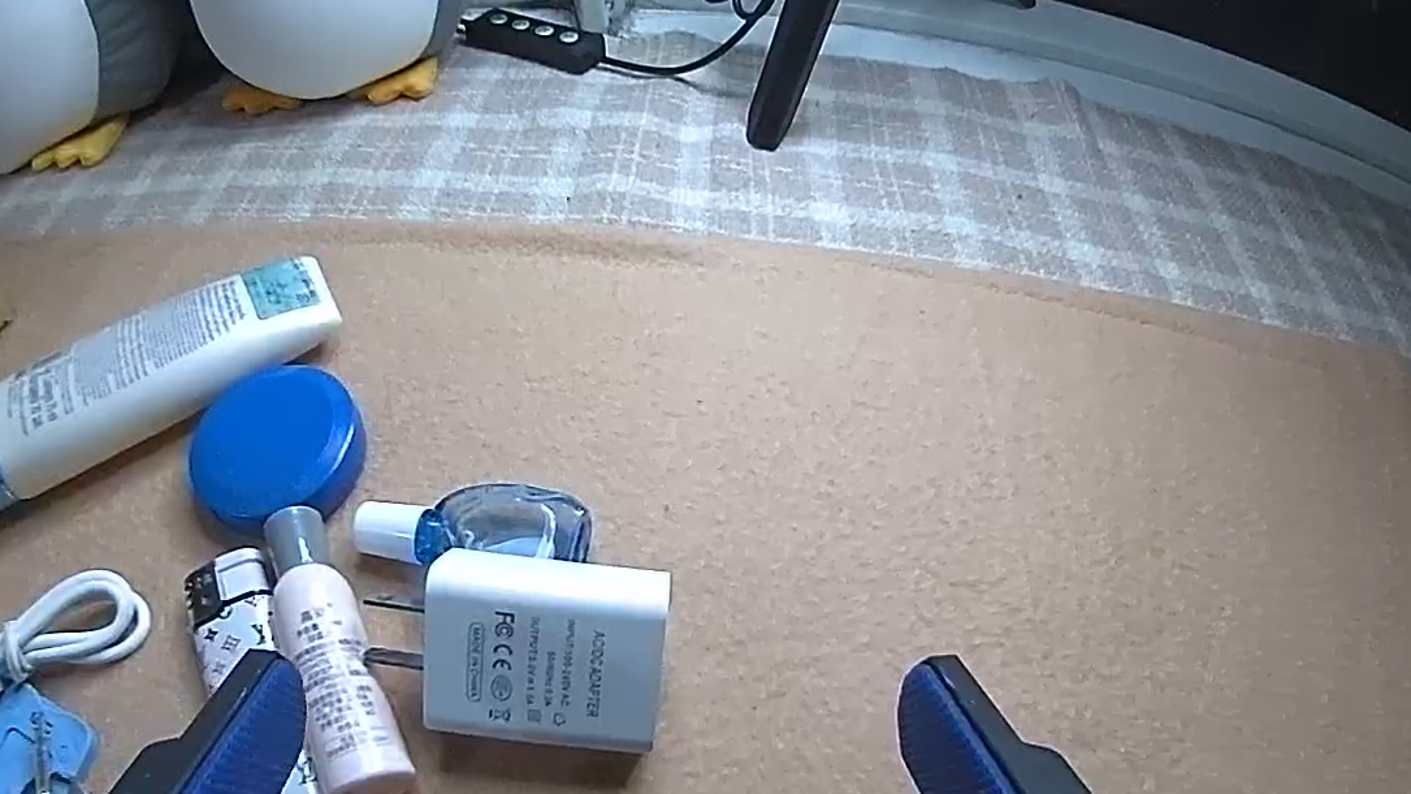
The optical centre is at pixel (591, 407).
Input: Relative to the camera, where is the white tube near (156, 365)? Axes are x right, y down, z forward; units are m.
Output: (-0.126, -0.020, 0.204)
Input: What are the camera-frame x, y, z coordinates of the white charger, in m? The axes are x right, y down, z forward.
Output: (-0.012, 0.040, 0.148)
